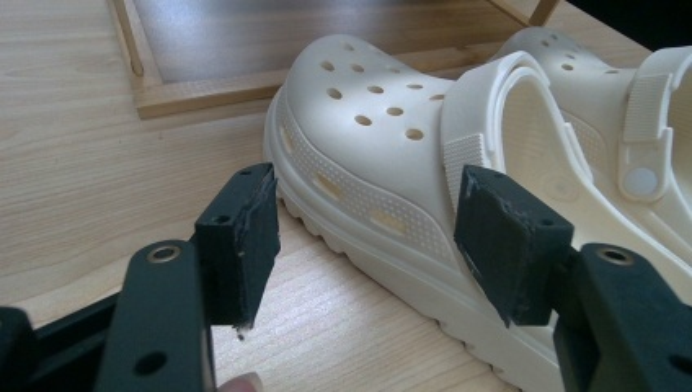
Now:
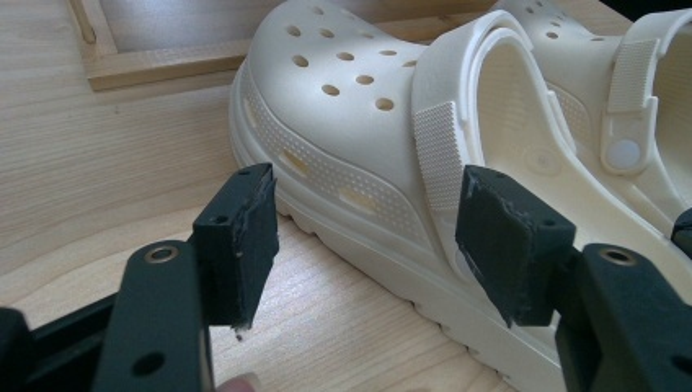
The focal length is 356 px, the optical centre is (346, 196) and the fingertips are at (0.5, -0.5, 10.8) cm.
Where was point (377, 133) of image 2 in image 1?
[408, 160]
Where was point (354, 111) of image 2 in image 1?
[386, 140]
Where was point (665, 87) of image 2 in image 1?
[680, 120]
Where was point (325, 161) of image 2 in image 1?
[357, 186]
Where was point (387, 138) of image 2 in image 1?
[417, 165]
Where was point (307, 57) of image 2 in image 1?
[340, 90]
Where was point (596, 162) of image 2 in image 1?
[613, 189]
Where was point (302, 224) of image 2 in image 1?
[332, 244]
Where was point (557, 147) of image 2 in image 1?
[573, 174]
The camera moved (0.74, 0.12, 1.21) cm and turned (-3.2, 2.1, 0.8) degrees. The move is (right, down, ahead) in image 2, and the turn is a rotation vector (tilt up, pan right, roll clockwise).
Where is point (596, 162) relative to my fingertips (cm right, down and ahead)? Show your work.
Same point in image 1: (613, 189)
Lens distortion: small
Corrected for the turn = (613, 189) rotated by (3.2, -2.1, -0.8) degrees = (594, 166)
Parallax in y = 166 − 162 = 4 px, too small to triangulate
Estimated depth ≈ 20.6 cm
Right of the camera ≈ 14.7 cm
Down from the camera ≈ -2.0 cm
From the fingertips = (right, down, depth) − fingertips = (14.7, -2.0, 20.6) − (0.5, -0.5, 10.8) = (14.2, -1.5, 9.8) cm
Would closing now pinch that exact spot? no
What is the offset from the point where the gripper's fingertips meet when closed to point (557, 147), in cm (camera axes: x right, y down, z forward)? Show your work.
Same point in image 1: (573, 174)
Lens distortion: small
Corrected for the turn = (573, 174) rotated by (3.2, -2.1, -0.8) degrees = (556, 152)
Parallax in y = 152 − 147 = 5 px, too small to triangulate
Estimated depth ≈ 17.0 cm
Right of the camera = (x − centre x) × depth ÷ focal length = (557 − 346) × 17.0 ÷ 356 = 10.1 cm
Down from the camera = (y − centre y) × depth ÷ focal length = (147 − 196) × 17.0 ÷ 356 = -2.3 cm
From the fingertips = (right, down, depth) − fingertips = (10.1, -2.3, 17.0) − (0.5, -0.5, 10.8) = (9.6, -1.8, 6.2) cm
Would closing now pinch that exact spot? no
